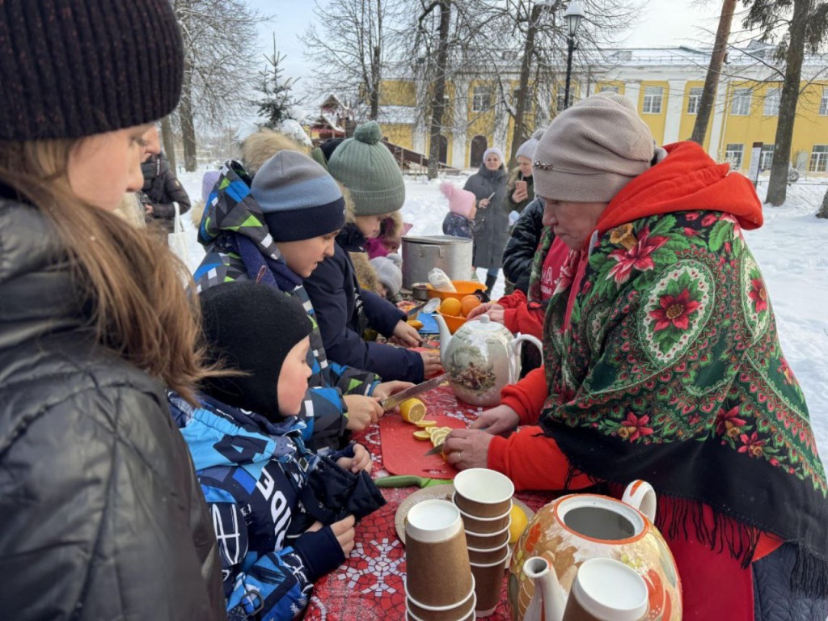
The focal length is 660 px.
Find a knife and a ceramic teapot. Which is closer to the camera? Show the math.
Knife: pixel (409, 481), depth ≈ 122.5 cm
Ceramic teapot: pixel (481, 358), depth ≈ 146.8 cm
Depths: 122.5 < 146.8
Answer: knife
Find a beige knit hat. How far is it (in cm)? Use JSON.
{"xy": [592, 150], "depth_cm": 118.2}
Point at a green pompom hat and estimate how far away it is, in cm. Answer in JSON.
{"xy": [369, 172], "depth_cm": 221.9}
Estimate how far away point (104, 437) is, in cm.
61.3
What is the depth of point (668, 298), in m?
1.019
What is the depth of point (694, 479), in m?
1.042
